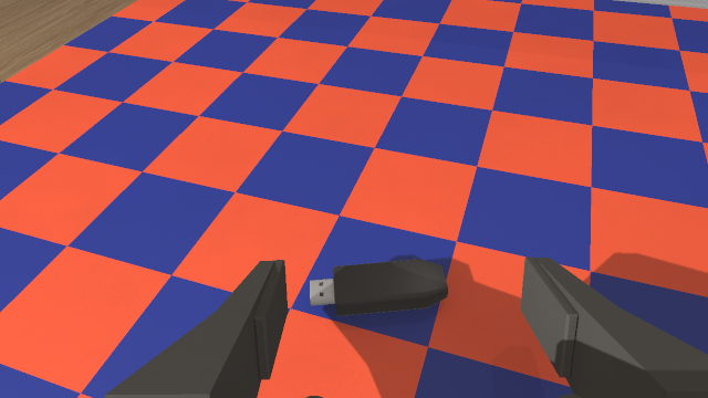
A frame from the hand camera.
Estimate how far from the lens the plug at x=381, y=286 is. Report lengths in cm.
14.3 centimeters
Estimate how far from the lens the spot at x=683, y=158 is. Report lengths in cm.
19.1 centimeters
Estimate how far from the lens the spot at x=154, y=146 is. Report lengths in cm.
20.7 centimeters
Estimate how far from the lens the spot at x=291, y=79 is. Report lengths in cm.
24.4 centimeters
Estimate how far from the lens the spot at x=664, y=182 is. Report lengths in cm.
18.2 centimeters
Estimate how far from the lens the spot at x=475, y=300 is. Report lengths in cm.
14.7 centimeters
